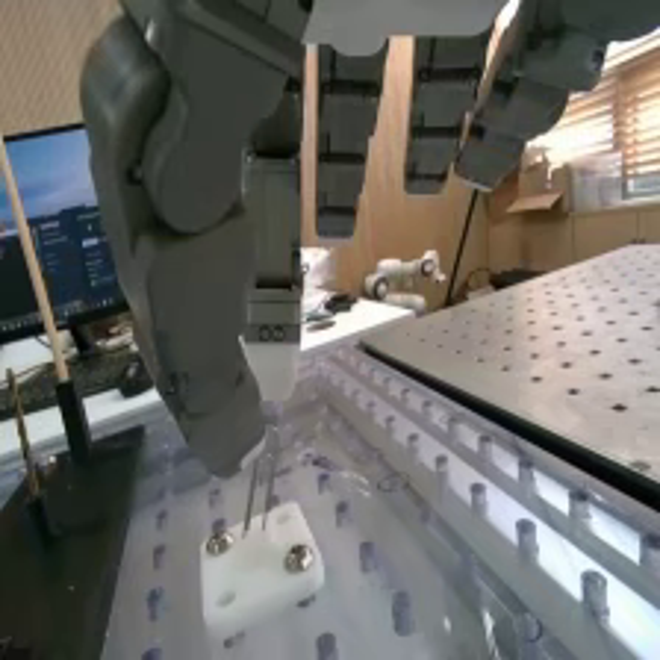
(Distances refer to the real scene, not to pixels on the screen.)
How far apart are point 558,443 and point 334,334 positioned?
0.550m

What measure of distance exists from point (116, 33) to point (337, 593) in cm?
12.8

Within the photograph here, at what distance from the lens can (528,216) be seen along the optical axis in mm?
2962

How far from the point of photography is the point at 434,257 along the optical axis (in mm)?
2813

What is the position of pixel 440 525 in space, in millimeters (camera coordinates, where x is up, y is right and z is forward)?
(-56, 40, 151)

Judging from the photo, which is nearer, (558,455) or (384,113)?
(558,455)

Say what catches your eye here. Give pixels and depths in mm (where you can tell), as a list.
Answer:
- small white block [263, 573]: 136 mm
- thin wire paper clip [269, 490]

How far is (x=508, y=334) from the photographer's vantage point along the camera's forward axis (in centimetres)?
32.4

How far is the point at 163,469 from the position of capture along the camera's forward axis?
0.766 feet

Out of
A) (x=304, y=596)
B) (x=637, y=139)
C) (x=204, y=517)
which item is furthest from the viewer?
(x=637, y=139)

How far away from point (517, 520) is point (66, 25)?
304.7 cm

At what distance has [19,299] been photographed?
0.847 meters

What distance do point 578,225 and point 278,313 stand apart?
3023 millimetres

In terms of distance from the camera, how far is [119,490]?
20.9cm

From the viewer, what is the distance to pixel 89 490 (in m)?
0.215

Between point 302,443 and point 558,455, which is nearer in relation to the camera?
point 558,455

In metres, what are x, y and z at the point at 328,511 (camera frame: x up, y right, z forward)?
(-0.059, -0.002, 0.172)

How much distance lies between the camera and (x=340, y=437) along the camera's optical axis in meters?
0.227
